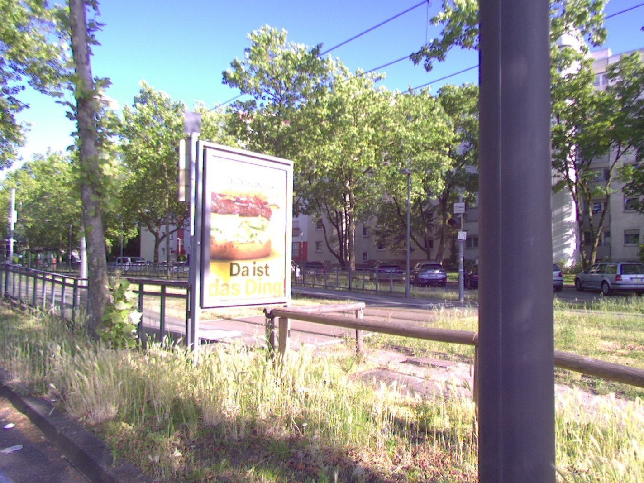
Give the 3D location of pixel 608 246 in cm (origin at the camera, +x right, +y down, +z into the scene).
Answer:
(2460, 46, 3731)

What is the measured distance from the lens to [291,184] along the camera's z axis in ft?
21.0

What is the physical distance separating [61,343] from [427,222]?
1602 inches

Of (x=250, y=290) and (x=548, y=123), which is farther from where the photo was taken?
(x=250, y=290)

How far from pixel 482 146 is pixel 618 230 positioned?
42579mm

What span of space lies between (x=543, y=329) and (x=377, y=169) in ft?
88.8

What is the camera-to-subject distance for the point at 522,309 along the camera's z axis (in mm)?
12180

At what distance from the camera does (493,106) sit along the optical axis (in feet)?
6.48

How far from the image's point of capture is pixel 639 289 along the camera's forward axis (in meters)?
17.9

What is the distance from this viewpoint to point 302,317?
11.2 metres

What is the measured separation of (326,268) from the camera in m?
19.3

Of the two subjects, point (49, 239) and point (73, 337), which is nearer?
point (73, 337)

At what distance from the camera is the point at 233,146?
227 inches

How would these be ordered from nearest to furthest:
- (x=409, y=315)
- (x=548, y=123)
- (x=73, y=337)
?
(x=548, y=123) → (x=73, y=337) → (x=409, y=315)

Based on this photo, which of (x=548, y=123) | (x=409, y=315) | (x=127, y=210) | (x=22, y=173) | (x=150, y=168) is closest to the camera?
(x=548, y=123)

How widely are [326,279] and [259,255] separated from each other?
44.7 ft

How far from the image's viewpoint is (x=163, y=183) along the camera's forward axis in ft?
125

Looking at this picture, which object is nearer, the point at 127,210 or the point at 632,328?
the point at 632,328

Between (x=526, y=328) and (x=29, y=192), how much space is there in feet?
214

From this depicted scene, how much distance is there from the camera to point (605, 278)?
19.2m

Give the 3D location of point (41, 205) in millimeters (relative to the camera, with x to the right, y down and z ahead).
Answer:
(-34377, -4276, 57977)

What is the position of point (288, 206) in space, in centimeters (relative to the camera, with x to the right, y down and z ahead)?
(-46, -47, 628)

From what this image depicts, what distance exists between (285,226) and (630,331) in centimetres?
700
